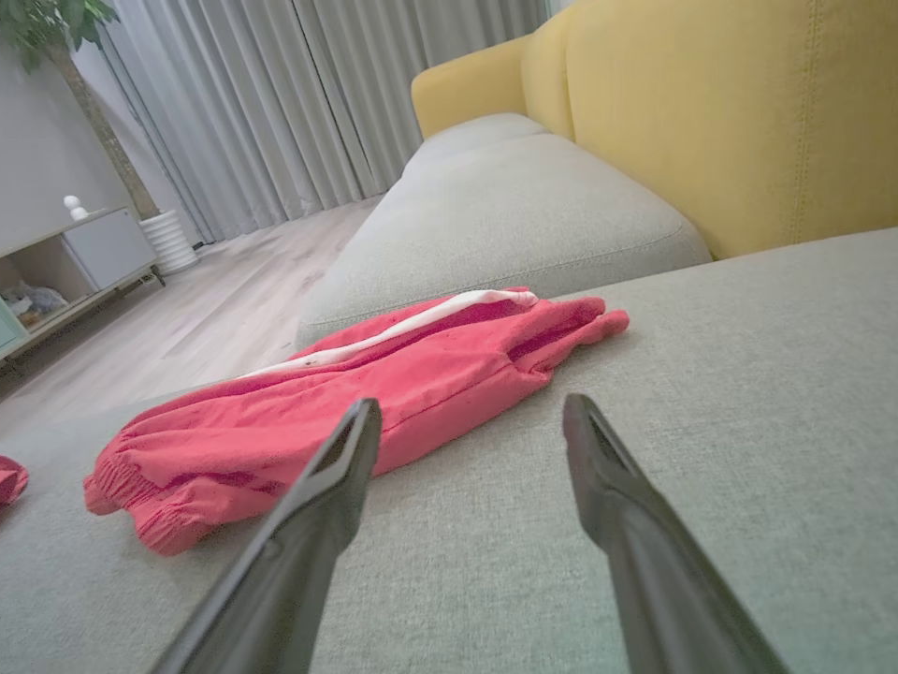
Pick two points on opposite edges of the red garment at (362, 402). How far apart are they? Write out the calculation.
Actual span ≈ 30.5 cm
Edge pixels: (90, 509), (604, 309)
Span in pixels = √((604 − 90)² + (509 − 309)²) = 552 px
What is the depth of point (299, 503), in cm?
7.8
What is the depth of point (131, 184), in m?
2.87
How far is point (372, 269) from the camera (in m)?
0.65
